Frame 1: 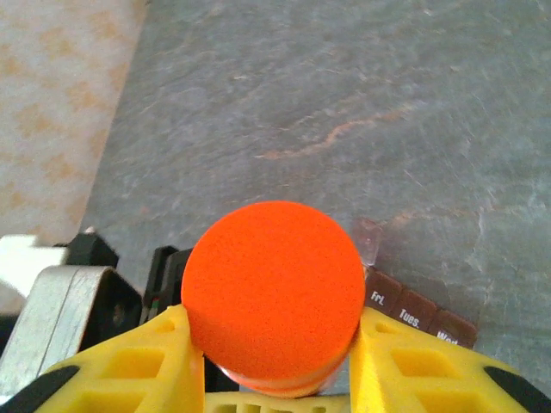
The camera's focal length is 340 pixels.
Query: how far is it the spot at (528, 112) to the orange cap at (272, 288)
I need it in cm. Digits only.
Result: 27.7
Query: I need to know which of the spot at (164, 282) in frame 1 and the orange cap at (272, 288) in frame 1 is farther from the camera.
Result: spot at (164, 282) in frame 1
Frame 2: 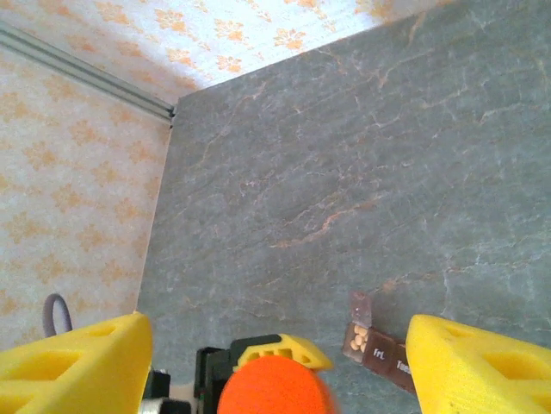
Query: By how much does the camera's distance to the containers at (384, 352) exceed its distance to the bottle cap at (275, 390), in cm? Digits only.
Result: 19.0
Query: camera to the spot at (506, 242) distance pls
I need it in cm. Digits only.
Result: 31.5
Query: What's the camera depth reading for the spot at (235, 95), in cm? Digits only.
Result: 64.3
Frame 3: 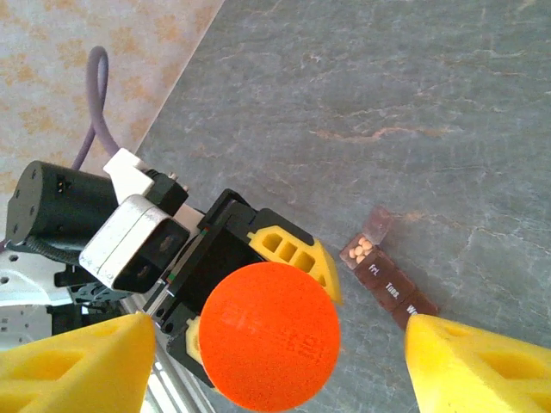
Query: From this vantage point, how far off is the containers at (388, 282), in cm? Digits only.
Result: 34.7
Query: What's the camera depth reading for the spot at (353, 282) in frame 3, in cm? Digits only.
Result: 39.0
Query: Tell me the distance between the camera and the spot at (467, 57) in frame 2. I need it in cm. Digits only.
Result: 37.5
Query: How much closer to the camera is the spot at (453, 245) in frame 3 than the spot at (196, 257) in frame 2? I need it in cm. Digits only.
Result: 27.1
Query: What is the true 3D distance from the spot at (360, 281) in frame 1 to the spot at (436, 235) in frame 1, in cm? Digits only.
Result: 22.5
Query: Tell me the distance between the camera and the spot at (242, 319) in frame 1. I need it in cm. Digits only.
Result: 8.3
